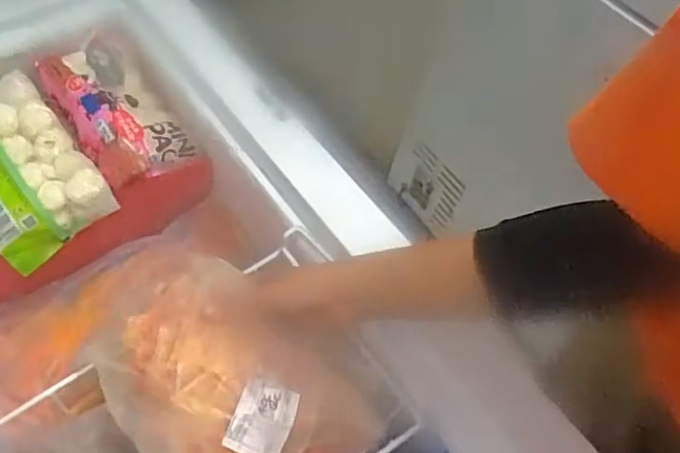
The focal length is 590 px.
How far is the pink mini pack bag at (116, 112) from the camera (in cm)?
73.6
